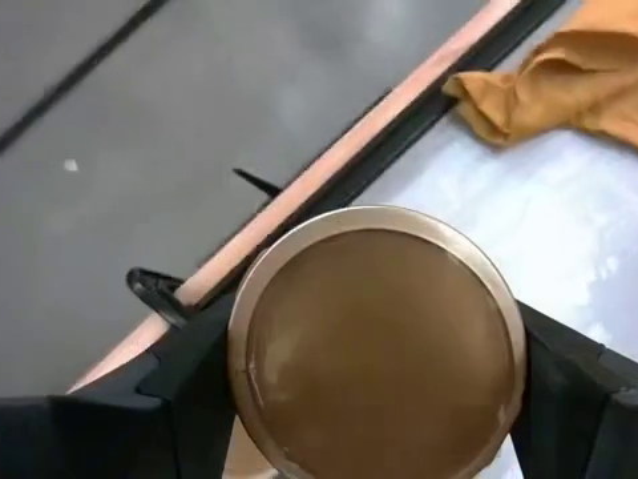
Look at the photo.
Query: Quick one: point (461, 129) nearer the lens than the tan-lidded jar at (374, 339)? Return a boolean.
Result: false
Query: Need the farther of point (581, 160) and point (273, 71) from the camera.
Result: point (273, 71)
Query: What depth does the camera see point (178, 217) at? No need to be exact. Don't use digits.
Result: fifty-three inches
